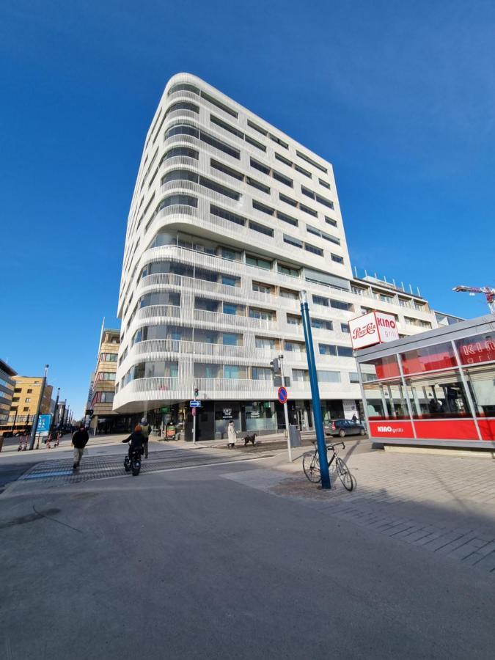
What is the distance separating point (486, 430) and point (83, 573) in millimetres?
11768

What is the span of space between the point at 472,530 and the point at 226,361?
22949 mm

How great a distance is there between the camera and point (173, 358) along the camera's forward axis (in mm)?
23922

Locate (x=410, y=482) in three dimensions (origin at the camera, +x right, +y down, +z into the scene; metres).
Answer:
(4.11, 3.86, 7.42)

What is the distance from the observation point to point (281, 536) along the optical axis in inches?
176

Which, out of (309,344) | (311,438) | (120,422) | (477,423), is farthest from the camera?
(120,422)

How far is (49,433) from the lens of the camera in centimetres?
2855

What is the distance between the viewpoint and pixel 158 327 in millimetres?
24484

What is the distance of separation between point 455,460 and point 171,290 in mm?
22158

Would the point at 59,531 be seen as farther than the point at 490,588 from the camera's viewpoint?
Yes

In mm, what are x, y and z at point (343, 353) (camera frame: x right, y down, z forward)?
(11678, 2808, 35719)

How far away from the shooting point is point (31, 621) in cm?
270

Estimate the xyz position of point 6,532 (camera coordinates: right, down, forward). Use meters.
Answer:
(-4.21, 3.54, 5.13)

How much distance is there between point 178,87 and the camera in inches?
1247

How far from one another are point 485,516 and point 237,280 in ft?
89.1

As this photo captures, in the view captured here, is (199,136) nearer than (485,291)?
Yes

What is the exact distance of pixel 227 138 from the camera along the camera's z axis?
32.8 m

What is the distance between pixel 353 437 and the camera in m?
23.0

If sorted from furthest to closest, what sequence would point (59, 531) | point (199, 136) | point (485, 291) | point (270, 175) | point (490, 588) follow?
point (485, 291)
point (270, 175)
point (199, 136)
point (59, 531)
point (490, 588)

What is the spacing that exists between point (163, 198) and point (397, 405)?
2601 cm

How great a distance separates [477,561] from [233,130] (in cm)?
4070

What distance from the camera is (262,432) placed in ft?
91.5

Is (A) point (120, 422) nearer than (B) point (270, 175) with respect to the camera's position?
No
